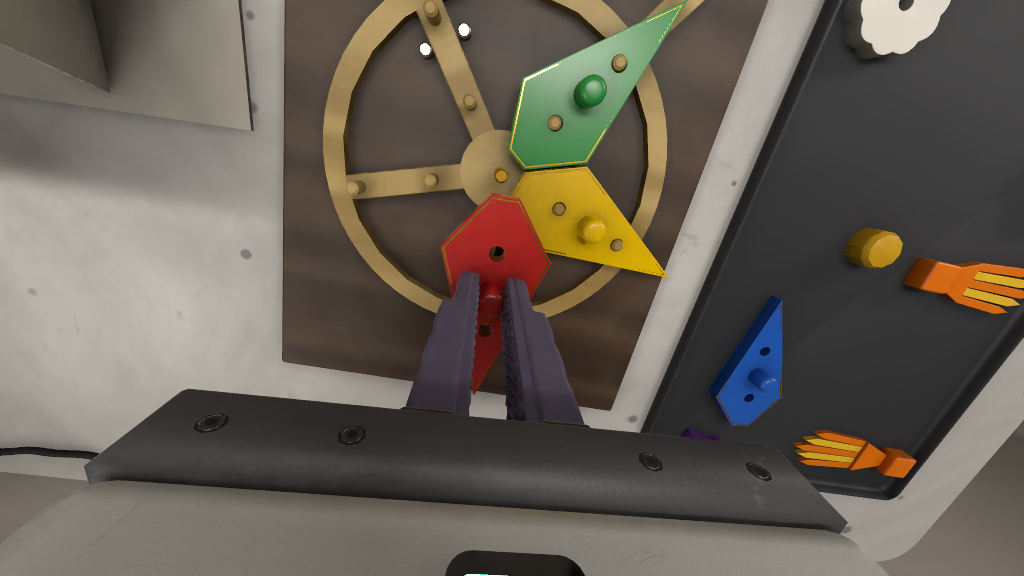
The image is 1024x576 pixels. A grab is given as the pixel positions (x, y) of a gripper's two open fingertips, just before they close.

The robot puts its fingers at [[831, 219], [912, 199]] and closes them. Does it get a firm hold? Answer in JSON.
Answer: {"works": false, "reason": "misses"}

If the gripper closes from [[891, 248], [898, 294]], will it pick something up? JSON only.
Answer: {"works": false, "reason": "misses"}

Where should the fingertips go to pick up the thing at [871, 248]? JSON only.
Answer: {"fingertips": [[849, 275], [884, 215]]}

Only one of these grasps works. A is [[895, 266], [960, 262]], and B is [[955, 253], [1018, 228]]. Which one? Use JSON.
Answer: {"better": "A", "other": "misses"}

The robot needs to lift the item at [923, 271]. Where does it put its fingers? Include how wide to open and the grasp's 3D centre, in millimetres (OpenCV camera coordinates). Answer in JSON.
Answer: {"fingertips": [[894, 287], [953, 260]], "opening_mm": 48, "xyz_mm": [342, -11, 299]}

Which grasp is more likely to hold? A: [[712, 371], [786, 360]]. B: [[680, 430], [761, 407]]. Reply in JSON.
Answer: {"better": "A", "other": "slips"}

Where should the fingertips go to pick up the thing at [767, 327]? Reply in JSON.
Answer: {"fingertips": [[705, 376], [788, 356]]}

